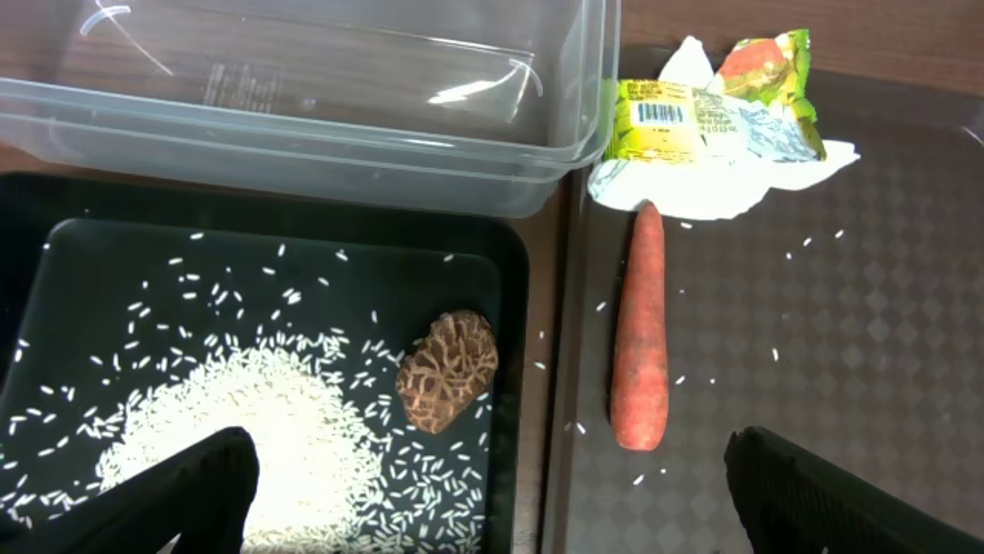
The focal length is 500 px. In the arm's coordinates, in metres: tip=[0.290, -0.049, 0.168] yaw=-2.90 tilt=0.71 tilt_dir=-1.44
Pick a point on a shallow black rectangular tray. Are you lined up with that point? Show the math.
Shallow black rectangular tray: pixel (42, 200)
Spot straight below the gripper: (460, 421)
Error right in the picture: about -0.217 m
Error up in the picture: about 0.106 m
Picture right, in the arm's axes = (cos(yaw), sin(yaw)) = (cos(-2.90), sin(-2.90)) = (-0.971, -0.239)
Picture up, in the arm's axes = (-sin(yaw), cos(yaw)) = (0.239, -0.971)
Move = error right * picture right + error up * picture up = -0.217 * (-0.971, -0.239) + 0.106 * (0.239, -0.971) = (0.236, -0.051) m
Target = tip + move = (0.290, -0.049) + (0.236, -0.051) = (0.526, -0.100) m
Length of the move = sqrt(0.236^2 + (-0.051)^2) = 0.241 m
Lined up (within 0.02 m)? 0.241 >= 0.02, so no
